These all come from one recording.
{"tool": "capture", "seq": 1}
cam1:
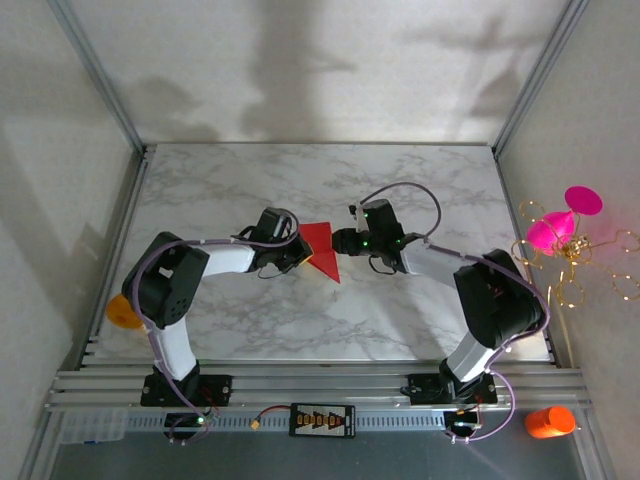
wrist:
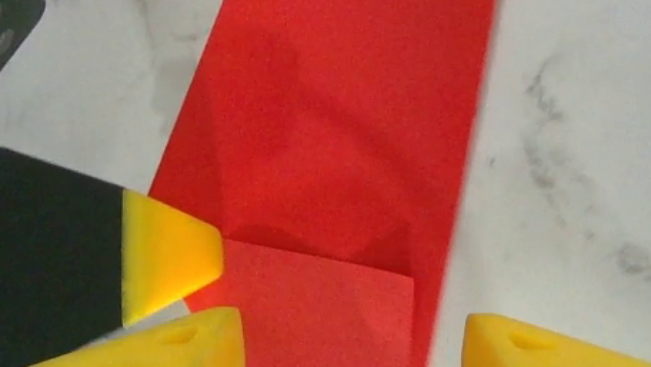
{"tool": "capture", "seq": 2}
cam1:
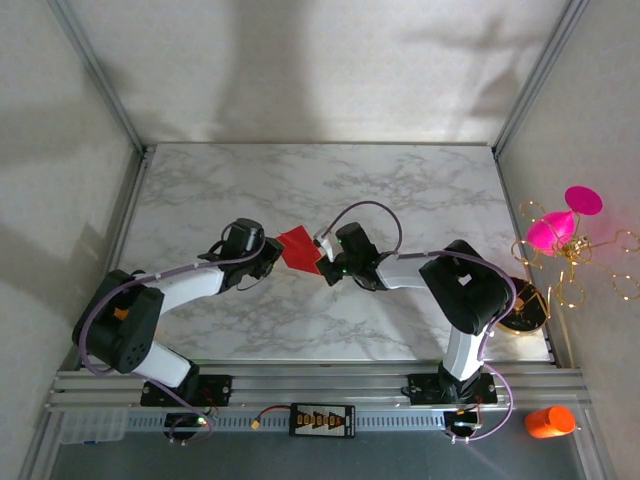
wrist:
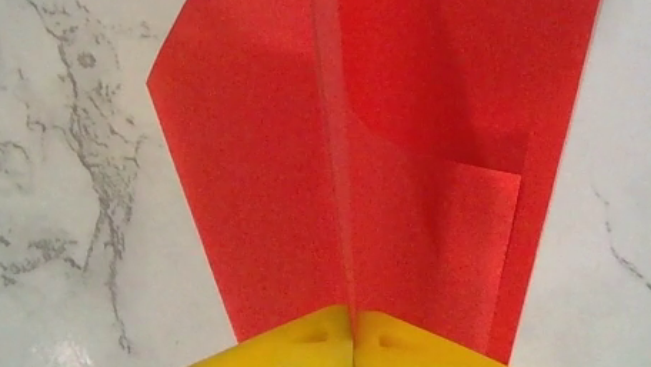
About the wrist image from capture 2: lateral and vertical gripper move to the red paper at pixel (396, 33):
0.009 m right / 0.037 m up
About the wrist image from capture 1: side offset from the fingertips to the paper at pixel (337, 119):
0.006 m left
